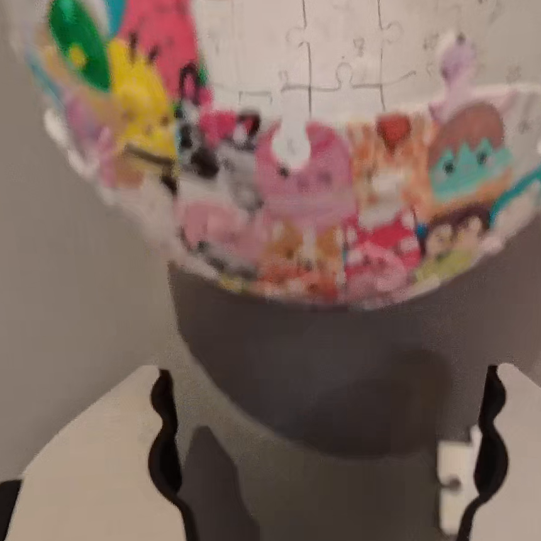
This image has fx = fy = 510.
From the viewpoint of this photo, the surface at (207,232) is 4 inches away.
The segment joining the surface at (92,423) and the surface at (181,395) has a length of 3 inches.
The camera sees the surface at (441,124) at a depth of 3 inches.
